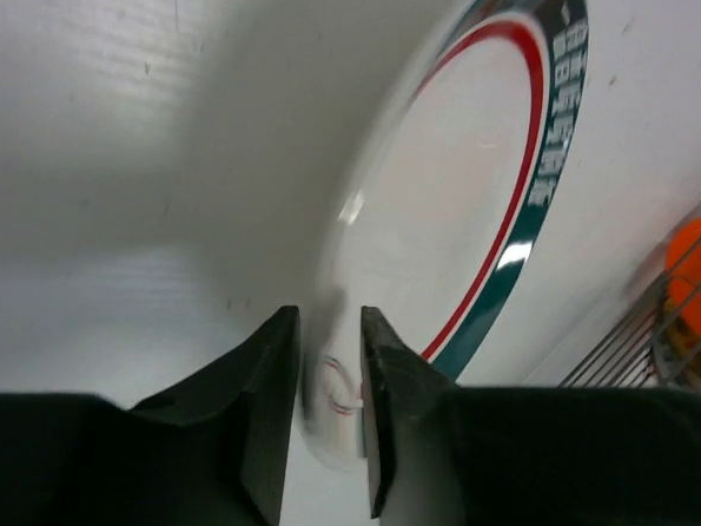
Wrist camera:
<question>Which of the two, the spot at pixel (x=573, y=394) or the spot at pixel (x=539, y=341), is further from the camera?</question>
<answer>spot at pixel (x=539, y=341)</answer>
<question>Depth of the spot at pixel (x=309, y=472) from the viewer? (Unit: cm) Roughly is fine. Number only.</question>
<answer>26</answer>
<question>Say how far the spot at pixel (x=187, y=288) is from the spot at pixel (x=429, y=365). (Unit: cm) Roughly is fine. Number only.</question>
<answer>10</answer>
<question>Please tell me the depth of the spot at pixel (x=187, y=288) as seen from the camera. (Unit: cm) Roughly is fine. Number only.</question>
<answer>16</answer>
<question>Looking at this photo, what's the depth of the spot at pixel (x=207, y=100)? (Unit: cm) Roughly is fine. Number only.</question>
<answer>13</answer>
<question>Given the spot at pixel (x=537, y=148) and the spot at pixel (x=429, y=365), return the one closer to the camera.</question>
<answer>spot at pixel (x=429, y=365)</answer>
